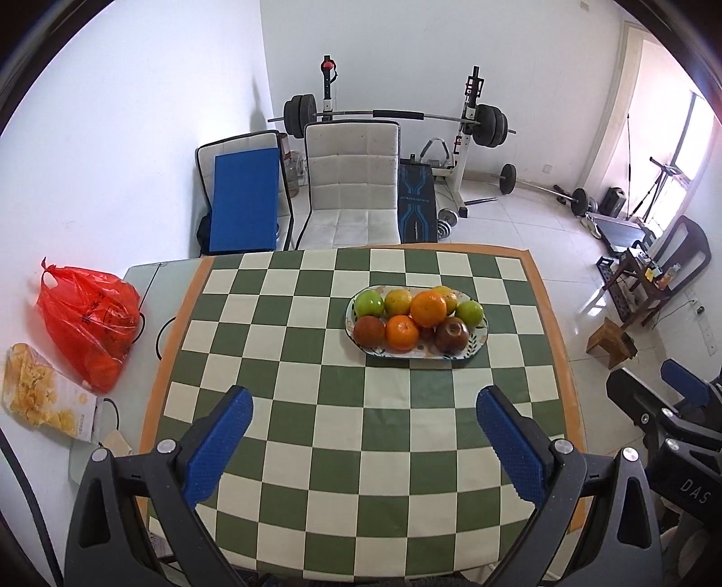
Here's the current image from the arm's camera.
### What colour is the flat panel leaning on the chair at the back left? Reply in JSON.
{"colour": "blue"}

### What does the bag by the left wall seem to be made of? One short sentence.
It seems to be made of thin plastic.

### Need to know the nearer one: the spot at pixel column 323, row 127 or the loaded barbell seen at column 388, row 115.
the spot at pixel column 323, row 127

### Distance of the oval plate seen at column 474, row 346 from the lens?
around 48.0 cm

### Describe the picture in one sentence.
Two black robot grippers with blue pads reach over a table with a green and white checkered cloth and a plate of fruit, with chairs and barbells behind it in a white-walled room.

